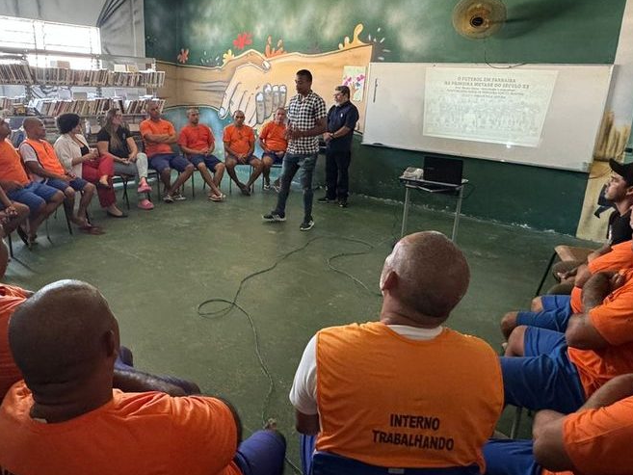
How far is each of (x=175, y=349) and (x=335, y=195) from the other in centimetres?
389

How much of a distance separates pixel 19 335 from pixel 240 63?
7.16 metres

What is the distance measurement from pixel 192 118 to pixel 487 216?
397cm

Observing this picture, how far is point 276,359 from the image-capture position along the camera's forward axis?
2.50 m

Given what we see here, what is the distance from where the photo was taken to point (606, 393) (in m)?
1.31

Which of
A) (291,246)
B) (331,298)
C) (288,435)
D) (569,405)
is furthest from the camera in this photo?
(291,246)

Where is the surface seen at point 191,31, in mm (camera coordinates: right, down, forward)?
(-2283, -3746, 7692)

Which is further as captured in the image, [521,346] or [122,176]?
[122,176]

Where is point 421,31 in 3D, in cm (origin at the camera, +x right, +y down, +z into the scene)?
(126, -252, 538)

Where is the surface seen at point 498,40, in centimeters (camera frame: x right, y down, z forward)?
(198, -217, 494)

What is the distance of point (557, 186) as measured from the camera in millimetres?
4989

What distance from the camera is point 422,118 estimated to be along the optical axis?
559cm

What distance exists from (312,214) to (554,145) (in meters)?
2.68

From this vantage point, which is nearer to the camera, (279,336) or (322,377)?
(322,377)

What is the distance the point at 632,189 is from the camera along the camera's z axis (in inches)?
99.0

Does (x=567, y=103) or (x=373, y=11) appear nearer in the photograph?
(x=567, y=103)

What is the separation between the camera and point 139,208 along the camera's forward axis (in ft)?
16.9

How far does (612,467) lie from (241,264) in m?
3.00

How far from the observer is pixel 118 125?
5.31 meters

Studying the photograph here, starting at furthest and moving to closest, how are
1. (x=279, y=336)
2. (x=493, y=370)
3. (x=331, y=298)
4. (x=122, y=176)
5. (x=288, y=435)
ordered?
(x=122, y=176)
(x=331, y=298)
(x=279, y=336)
(x=288, y=435)
(x=493, y=370)

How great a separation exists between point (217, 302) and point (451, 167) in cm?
228

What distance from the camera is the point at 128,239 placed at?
13.6 ft

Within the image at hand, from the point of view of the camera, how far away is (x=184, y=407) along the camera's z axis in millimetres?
924
